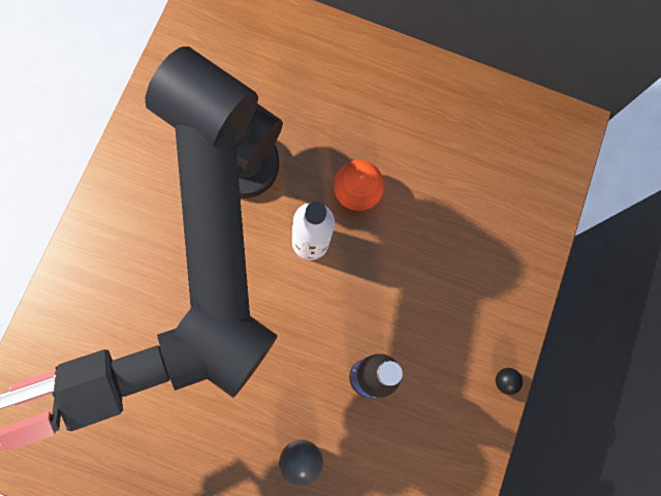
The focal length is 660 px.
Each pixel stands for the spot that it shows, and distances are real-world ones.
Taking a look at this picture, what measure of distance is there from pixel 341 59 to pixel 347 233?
0.318 metres

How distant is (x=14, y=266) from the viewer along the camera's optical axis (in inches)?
75.15

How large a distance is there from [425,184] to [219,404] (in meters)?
0.499

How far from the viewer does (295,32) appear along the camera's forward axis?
1.175m

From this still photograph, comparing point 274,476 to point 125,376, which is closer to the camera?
point 125,376

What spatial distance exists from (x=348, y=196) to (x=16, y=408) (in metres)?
0.609

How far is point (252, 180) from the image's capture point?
1.074 metres

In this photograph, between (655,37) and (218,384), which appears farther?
(655,37)

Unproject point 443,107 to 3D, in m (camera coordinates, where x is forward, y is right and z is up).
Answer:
(1.163, 0.200, 0.248)

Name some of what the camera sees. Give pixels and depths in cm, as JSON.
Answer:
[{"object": "ball", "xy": [509, 381], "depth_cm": 102.5}, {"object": "bottle", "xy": [312, 230], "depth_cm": 93.9}]

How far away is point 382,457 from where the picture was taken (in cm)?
102.8

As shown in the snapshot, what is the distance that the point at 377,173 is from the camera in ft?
3.472

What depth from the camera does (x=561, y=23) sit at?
101.1 cm

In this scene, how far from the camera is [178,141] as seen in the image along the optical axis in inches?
29.95

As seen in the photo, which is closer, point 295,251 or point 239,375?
point 239,375

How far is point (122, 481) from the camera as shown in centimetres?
99.4

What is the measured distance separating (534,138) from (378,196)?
32.1 cm

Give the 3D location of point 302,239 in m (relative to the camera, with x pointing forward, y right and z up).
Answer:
(0.963, -0.042, 0.013)
